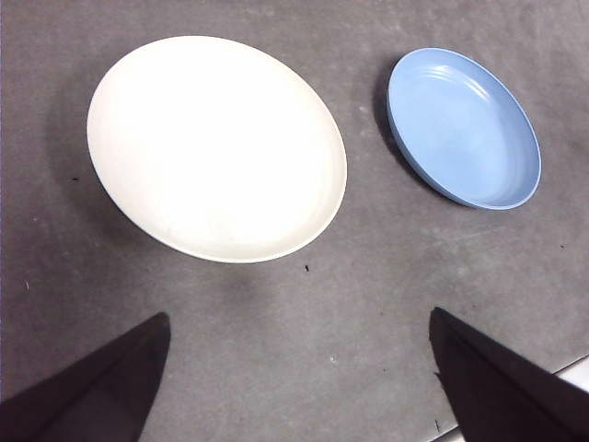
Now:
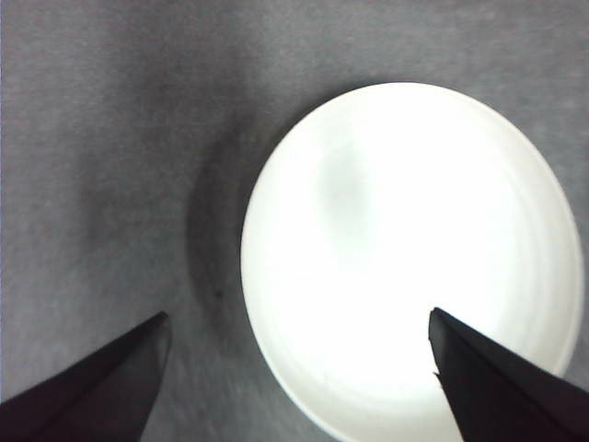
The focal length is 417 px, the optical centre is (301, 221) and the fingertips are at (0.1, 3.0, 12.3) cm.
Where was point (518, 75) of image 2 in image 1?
[295, 49]
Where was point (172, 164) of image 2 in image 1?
[32, 92]
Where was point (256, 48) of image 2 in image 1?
[96, 24]
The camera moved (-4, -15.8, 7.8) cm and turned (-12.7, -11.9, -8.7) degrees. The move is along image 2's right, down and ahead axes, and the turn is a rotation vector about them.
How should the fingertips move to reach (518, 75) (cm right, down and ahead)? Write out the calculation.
Same point in image 1: (295, 49)
Lens distortion: small
Without the rotation = (295, 49) rotated by (12.7, 11.9, 8.7) degrees = (426, -71)
Disparity in y = -71 − 75 = -146 px
Pixels from centre = -71 − 221 = -292 px
Depth = (focal length × move down − pixels from centre × move ahead) ÷ disparity = (417 × (-15.8) − (-292) × 7.8) ÷ (-146) = (-6588.6 − (-2277.6)) ÷ (-146) = -4311 ÷ (-146) = 29.5 cm
Right of the camera ≈ 15.2 cm
Down from the camera ≈ -10.2 cm
Offset = (right, down, depth) − fingertips = (15.2, -10.2, 29.5) − (0.1, 3.0, 12.3) = (15.1, -13.2, 17.2) cm
Between the fingers? no
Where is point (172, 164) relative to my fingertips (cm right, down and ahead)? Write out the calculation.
Same point in image 1: (32, 92)
Lens distortion: small
Without the rotation = (32, 92) rotated by (12.7, 11.9, 8.7) degrees = (149, -33)
Disparity in y = -33 − 164 = -197 px
Pixels from centre = -33 − 221 = -254 px
Depth = (focal length × move down − pixels from centre × move ahead) ÷ disparity = (417 × (-15.8) − (-254) × 7.8) ÷ (-197) = (-6588.6 − (-1981.2)) ÷ (-197) = -4607.4 ÷ (-197) = 23.4 cm
Right of the camera = (x − centre x) × depth ÷ focal length = (172 − 301) × 23.4 ÷ 417 = -7.2 cm
Down from the camera = (y − centre y) × depth ÷ focal length = (164 − 221) × 23.4 ÷ 417 = -3.2 cm
Offset = (right, down, depth) − fingertips = (-7.2, -3.2, 23.4) − (0.1, 3.0, 12.3) = (-7.3, -6.2, 11.1) cm
Between the fingers? no
